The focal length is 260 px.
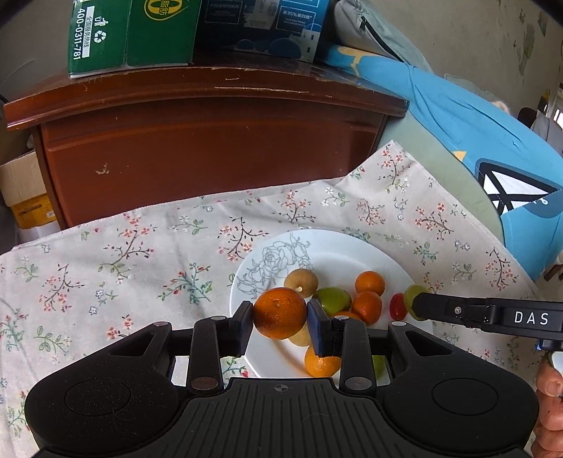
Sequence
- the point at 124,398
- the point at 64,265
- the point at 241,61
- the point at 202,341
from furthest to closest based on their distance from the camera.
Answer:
1. the point at 241,61
2. the point at 64,265
3. the point at 202,341
4. the point at 124,398

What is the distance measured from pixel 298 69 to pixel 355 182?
0.194 meters

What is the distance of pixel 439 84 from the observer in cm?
27.3

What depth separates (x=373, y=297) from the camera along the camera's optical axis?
0.222 m

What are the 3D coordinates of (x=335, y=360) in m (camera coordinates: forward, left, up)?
(0.177, -0.039, -0.085)

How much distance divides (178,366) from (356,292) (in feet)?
0.606

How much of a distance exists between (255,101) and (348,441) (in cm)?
27.7

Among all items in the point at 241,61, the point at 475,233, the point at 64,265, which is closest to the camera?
the point at 64,265

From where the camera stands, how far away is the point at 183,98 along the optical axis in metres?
0.204

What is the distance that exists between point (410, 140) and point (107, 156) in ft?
1.296

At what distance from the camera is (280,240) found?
0.911 feet

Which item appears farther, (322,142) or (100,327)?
(322,142)

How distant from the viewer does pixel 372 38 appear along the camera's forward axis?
1.056ft

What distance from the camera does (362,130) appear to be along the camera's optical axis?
0.342 m

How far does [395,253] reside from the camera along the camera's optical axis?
1.040 ft

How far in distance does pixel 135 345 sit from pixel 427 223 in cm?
36.5

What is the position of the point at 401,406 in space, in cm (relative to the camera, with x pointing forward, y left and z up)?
(4.8, -2.7, -3.7)

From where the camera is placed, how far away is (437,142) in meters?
0.301

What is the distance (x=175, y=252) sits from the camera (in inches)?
9.89

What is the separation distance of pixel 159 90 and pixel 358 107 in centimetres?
23.1

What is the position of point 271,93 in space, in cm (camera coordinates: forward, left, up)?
(22.9, 1.1, 14.8)

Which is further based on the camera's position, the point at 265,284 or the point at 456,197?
the point at 456,197

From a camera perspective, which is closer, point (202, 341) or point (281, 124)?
point (202, 341)
